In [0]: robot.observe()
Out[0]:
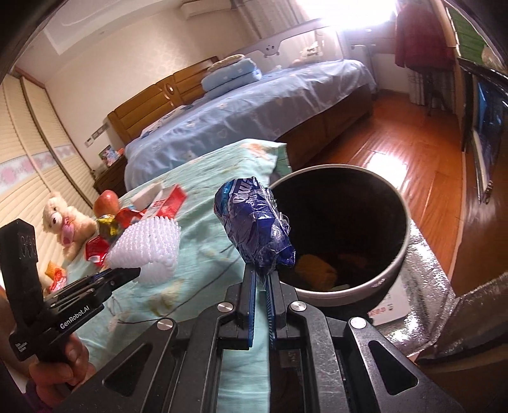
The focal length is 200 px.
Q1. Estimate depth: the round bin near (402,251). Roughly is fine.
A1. About 144 mm

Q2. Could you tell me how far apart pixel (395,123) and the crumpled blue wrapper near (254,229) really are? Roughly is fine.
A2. About 1651 mm

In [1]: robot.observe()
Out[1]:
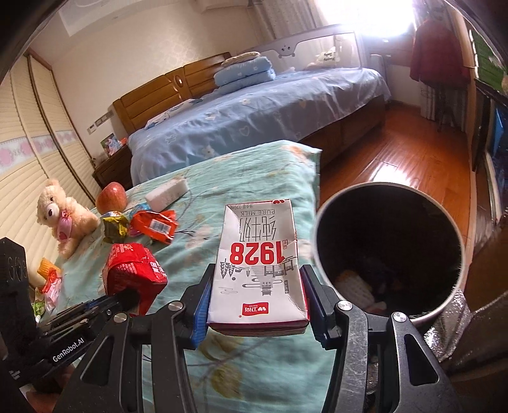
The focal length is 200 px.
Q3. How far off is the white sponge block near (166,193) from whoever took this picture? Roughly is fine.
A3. About 314 mm

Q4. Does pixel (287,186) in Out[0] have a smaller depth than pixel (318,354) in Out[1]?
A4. No

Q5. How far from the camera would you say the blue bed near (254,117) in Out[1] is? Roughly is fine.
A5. About 613 mm

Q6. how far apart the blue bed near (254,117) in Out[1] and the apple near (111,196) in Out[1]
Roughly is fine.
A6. About 509 mm

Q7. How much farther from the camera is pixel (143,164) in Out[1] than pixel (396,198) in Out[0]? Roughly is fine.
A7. 333 mm

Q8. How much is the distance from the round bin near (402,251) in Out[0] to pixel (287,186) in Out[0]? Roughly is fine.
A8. About 186 mm

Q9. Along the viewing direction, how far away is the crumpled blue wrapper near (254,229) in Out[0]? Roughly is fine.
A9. About 116 mm

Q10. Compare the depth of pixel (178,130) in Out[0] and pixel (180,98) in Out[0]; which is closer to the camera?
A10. Pixel (178,130) in Out[0]

